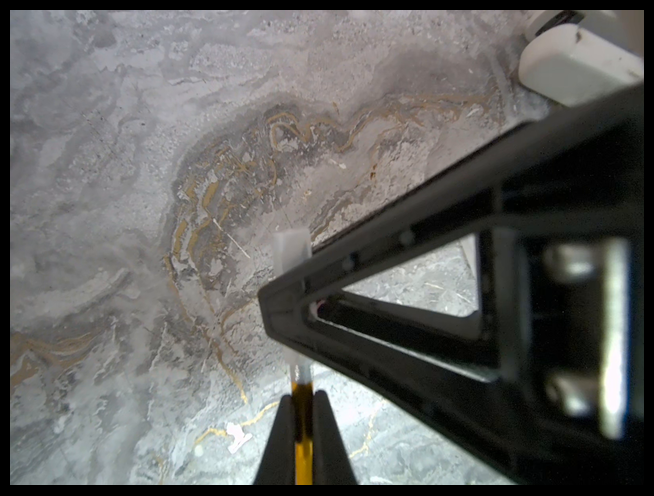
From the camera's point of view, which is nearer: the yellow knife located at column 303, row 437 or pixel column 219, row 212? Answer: The yellow knife located at column 303, row 437
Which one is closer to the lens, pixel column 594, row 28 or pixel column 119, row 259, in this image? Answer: Pixel column 119, row 259
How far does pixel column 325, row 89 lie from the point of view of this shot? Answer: 150mm
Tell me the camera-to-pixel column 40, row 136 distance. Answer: 113mm
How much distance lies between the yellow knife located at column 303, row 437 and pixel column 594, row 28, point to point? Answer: 244mm
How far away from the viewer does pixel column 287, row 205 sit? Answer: 141mm
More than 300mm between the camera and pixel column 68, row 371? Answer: No
